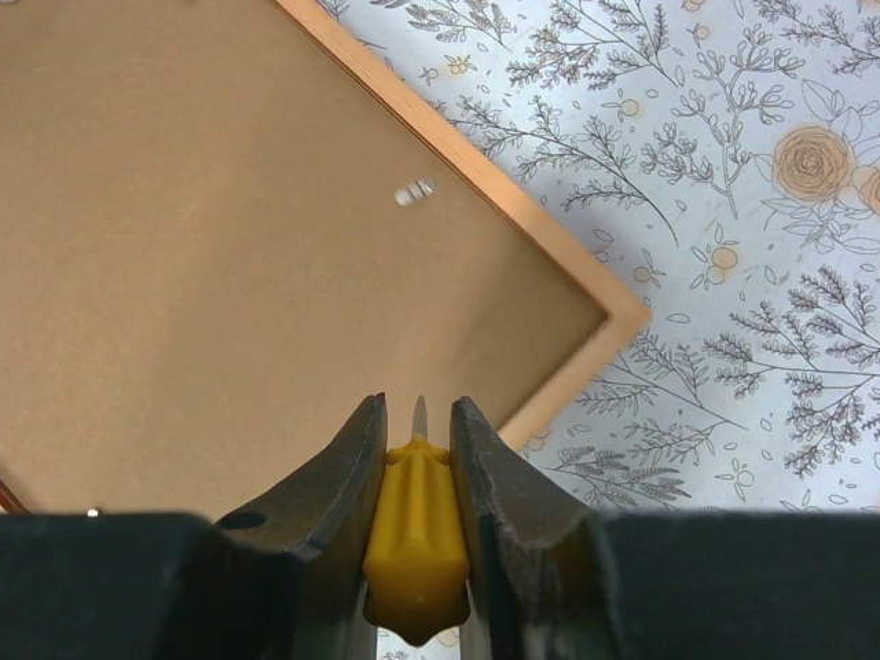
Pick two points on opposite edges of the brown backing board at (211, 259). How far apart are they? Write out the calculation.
True size ~ 31.5 cm
Opposite edges: (7, 482), (384, 70)
Size in pixels = sqrt((384 - 7)**2 + (482 - 70)**2) = 558 px
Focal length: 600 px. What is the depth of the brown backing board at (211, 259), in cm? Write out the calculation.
Depth = focal length * true size / size in pixels = 600 * 31.5 / 558 = 33.9 cm
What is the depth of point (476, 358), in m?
0.314
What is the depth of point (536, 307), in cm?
31.3
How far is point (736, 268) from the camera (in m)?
0.306
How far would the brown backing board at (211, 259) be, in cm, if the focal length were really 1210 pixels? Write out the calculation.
Depth = focal length * true size / size in pixels = 1210 * 31.5 / 558 = 68.3 cm
